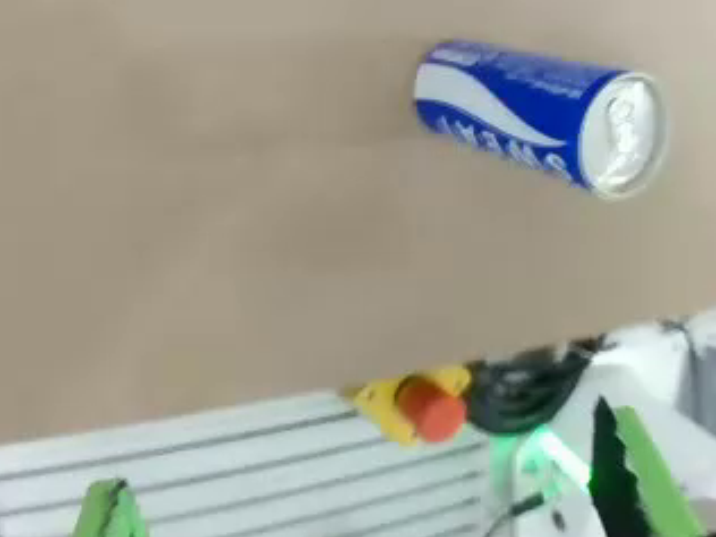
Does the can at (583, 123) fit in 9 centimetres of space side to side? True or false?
True
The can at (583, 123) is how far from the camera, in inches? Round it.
12 inches
